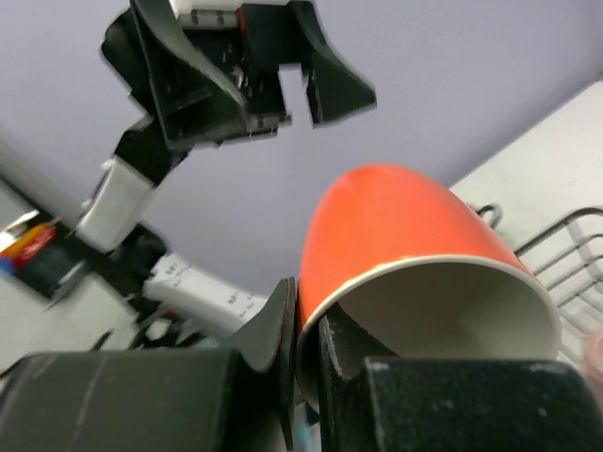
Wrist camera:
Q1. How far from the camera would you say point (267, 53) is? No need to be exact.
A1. 29 cm

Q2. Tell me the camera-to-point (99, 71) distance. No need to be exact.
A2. 65 cm

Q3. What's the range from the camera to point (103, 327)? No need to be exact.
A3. 310 cm

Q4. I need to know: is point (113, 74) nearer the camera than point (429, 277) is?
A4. no

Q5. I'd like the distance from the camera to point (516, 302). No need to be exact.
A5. 13 cm

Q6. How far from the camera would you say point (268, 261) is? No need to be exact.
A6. 89 cm

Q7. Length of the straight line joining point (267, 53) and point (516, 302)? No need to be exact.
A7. 25 cm

